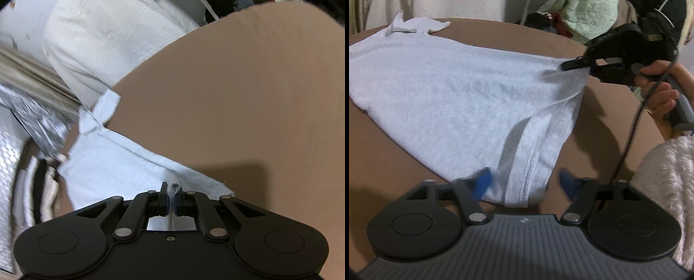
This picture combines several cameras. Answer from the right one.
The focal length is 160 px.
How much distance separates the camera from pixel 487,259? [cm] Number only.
4.2
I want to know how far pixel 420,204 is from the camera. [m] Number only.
0.062
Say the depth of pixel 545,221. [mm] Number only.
62
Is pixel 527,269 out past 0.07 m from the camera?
no
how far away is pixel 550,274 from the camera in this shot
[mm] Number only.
36
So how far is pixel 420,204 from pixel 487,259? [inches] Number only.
1.8
